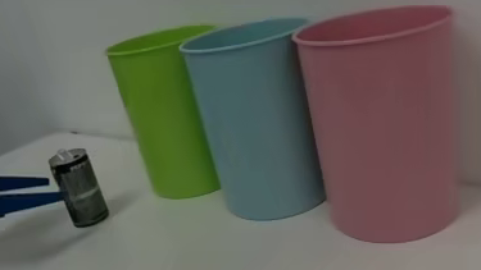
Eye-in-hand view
1. If the robot was trying to centre the can located at (76, 175), did its aim overshoot to the left?
(1) no (2) yes
(1)
2. Suppose the can located at (76, 175) gets flicked horizontally so it leaves the picture as soon as possible. Does it go right or left?
(1) right (2) left
(2)
